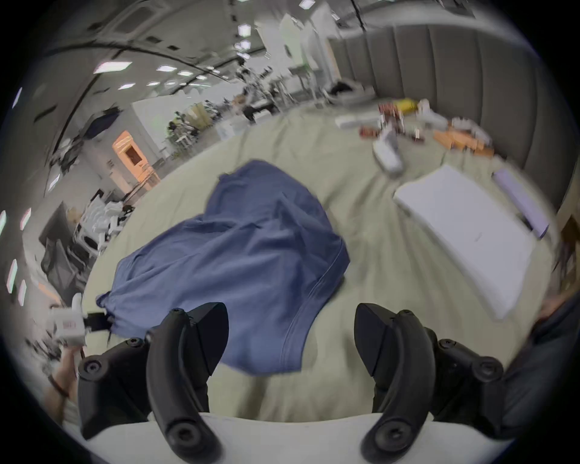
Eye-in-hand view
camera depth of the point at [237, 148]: 57.9cm
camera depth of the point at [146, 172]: 497.2cm
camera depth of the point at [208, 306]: 9.0cm
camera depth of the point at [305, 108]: 67.7cm
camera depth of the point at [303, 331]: 14.8cm
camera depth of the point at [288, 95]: 328.4cm
